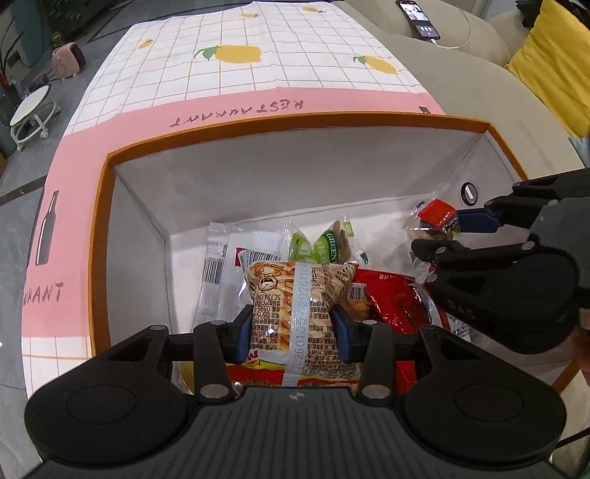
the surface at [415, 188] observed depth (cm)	25.3
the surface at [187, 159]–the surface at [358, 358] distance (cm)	14.4
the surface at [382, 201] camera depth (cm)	26.1
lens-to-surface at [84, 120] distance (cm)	29.0
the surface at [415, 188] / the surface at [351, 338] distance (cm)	20.1
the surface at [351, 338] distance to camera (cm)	10.4
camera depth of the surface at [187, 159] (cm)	15.4
